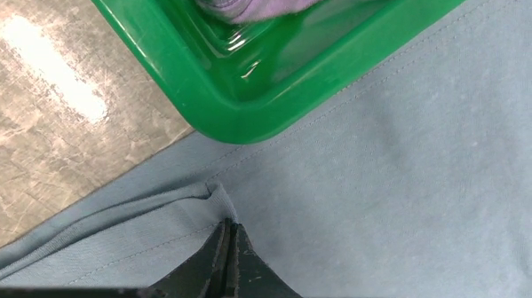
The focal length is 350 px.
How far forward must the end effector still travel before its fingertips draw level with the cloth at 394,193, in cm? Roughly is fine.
4 cm
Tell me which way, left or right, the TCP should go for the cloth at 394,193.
right
